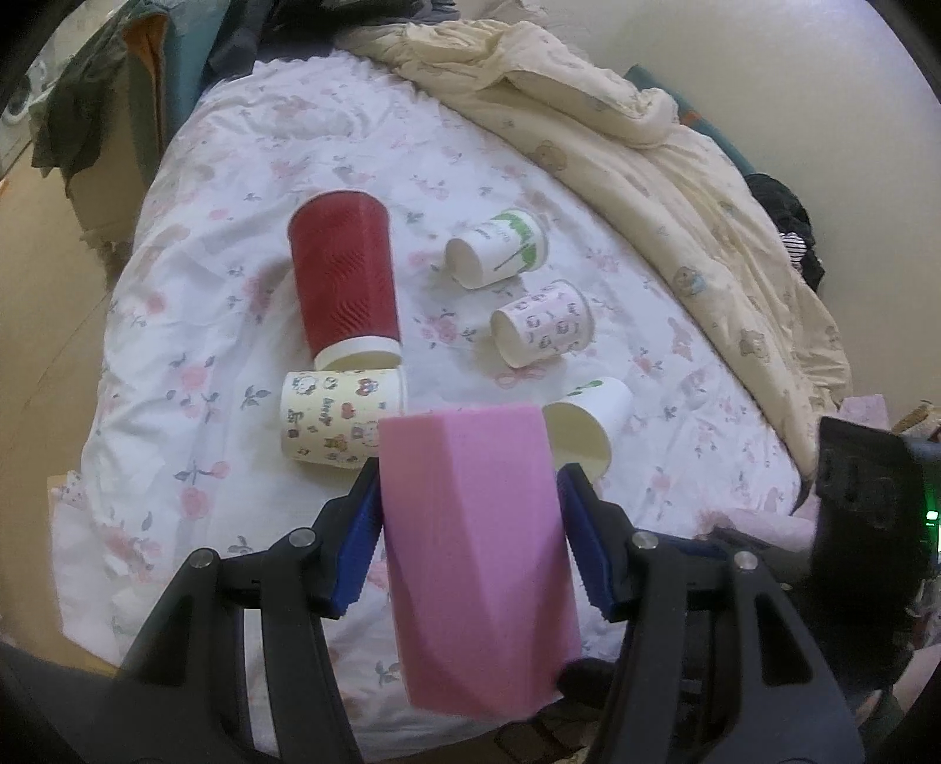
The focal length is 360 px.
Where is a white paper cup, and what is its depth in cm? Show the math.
Location: (550, 322)
Edges: (494, 339), (589, 308)
Apparent span = √((589 - 494)² + (339 - 308)²) = 100 px
Actual span ≈ 8.6 cm
Distance = focal length · actual span / apparent span = 360 · 8.6 / 100 = 31.0 cm
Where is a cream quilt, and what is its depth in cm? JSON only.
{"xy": [609, 138], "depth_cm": 51.0}
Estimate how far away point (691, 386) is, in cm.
40.2
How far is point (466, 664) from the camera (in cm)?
7.4
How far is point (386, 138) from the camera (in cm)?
39.4
